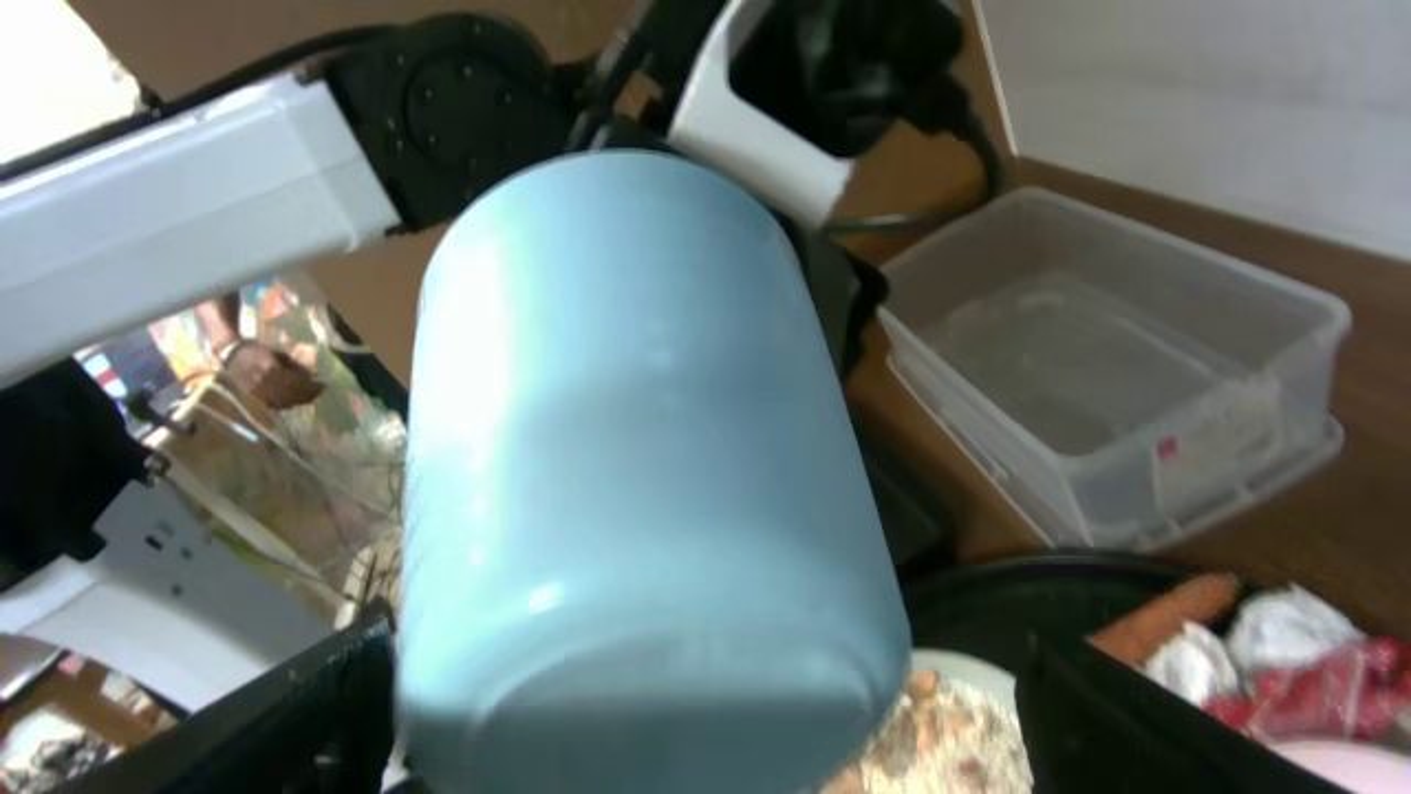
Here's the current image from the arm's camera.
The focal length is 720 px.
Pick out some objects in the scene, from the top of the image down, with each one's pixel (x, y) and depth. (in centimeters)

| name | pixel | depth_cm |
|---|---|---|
| clear plastic container | [1134, 378] | 56.4 |
| black round tray | [986, 612] | 47.5 |
| orange carrot | [1143, 631] | 38.9 |

